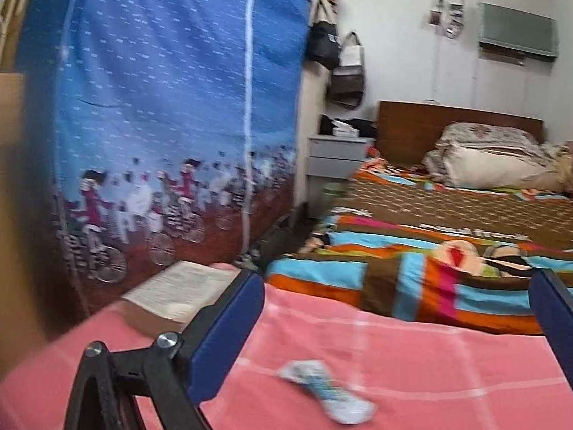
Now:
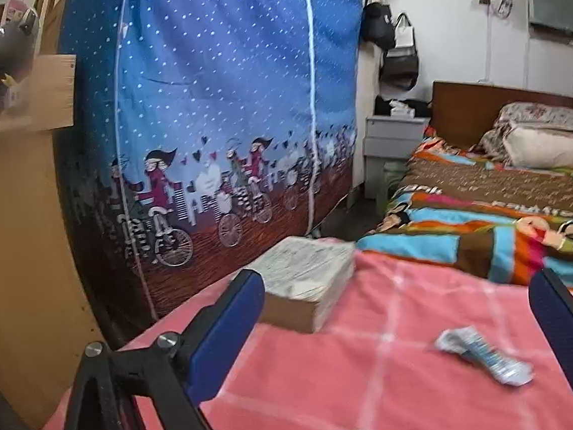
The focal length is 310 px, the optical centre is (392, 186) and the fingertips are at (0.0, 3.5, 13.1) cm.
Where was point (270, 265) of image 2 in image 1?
[157, 287]
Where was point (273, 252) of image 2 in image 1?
[164, 275]
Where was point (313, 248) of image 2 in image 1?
[198, 273]
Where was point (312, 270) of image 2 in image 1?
[188, 293]
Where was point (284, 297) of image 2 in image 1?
[159, 316]
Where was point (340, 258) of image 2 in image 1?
[218, 284]
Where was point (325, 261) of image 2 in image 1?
[204, 286]
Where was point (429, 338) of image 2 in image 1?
[279, 366]
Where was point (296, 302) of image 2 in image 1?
[167, 321]
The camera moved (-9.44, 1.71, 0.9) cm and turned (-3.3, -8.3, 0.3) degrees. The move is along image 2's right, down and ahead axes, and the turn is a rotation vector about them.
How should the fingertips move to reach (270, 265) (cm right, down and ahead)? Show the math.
In image 1: (157, 287)
Lens distortion: too large to triangulate
Depth by eye ≈ 27.8 cm
Right of the camera ≈ -11.8 cm
Down from the camera ≈ 7.7 cm
Offset = (right, down, depth) − fingertips = (-11.8, 7.7, 27.8) − (0.0, 3.5, 13.1) = (-11.8, 4.2, 14.7) cm
Is that point where the fingertips would close? no
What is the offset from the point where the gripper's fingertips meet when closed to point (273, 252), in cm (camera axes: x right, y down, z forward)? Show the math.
In image 1: (164, 275)
Lens distortion: too large to triangulate
Depth by eye ≈ 30.9 cm
Right of the camera ≈ -12.8 cm
Down from the camera ≈ 7.0 cm
Offset = (right, down, depth) − fingertips = (-12.8, 7.0, 30.9) − (0.0, 3.5, 13.1) = (-12.8, 3.5, 17.8) cm
Is that point where the fingertips would close? no
